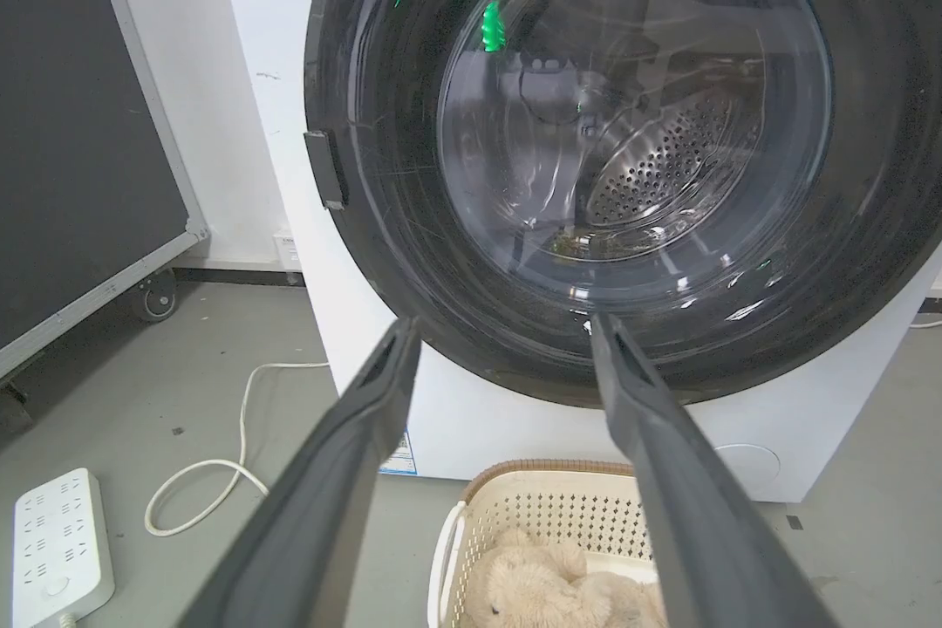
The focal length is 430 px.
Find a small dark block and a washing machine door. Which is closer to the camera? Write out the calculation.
Small dark block: at (326, 171), depth ≈ 33.0 cm
Washing machine door: at (652, 184), depth ≈ 39.5 cm
Comparison: 33.0 < 39.5
Closer: small dark block
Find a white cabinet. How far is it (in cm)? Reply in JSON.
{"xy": [836, 419], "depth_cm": 47.4}
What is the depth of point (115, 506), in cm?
60.7
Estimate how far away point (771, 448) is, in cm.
50.6
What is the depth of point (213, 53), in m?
0.841
